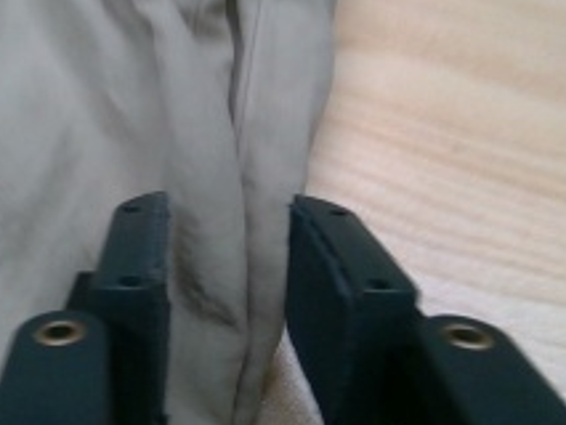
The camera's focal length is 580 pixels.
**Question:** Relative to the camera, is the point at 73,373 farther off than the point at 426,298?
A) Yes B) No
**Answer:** B

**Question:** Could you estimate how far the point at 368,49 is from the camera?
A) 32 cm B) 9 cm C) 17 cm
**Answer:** C

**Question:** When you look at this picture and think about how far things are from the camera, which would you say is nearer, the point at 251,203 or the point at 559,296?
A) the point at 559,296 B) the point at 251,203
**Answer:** B

